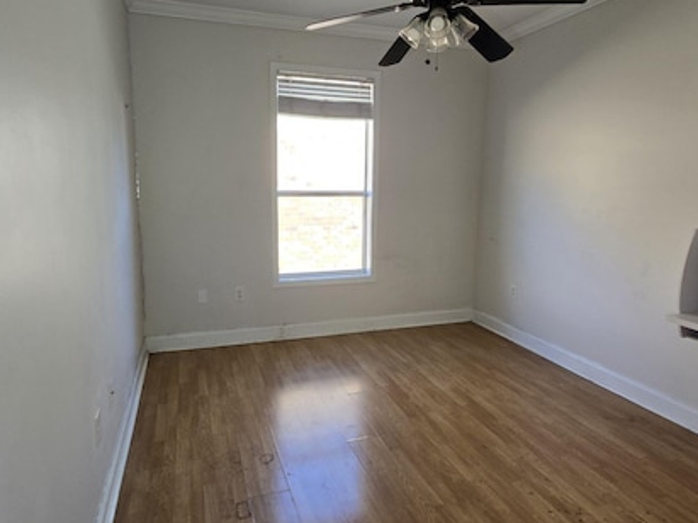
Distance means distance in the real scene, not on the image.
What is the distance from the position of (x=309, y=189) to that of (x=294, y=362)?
1.45m

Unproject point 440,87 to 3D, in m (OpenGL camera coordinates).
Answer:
(0.83, 1.59, -4.02)

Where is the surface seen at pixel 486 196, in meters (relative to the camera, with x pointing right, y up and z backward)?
(1.29, 0.63, -4.27)

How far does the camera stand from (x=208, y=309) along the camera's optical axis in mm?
3682

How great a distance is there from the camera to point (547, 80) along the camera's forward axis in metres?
3.46

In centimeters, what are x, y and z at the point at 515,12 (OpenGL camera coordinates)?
(126, 190, -337)

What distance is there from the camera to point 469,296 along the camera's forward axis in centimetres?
452

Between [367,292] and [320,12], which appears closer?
[320,12]

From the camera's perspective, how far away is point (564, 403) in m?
2.97

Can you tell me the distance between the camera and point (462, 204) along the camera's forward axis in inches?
170

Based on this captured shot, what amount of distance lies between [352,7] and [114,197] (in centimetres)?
220

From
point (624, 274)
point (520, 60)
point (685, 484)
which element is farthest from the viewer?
point (520, 60)

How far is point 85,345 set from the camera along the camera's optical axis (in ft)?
5.37

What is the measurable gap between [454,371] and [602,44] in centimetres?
247

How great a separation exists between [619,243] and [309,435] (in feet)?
7.61

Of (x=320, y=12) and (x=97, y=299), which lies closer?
(x=97, y=299)

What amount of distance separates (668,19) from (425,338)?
9.14 feet

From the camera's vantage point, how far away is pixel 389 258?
4.17m

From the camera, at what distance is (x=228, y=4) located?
3177 mm

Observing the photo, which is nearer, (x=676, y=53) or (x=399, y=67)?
(x=676, y=53)

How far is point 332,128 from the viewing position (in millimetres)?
3828

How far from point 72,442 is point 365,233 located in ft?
9.77

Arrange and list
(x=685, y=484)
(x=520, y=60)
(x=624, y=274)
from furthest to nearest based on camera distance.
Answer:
(x=520, y=60), (x=624, y=274), (x=685, y=484)
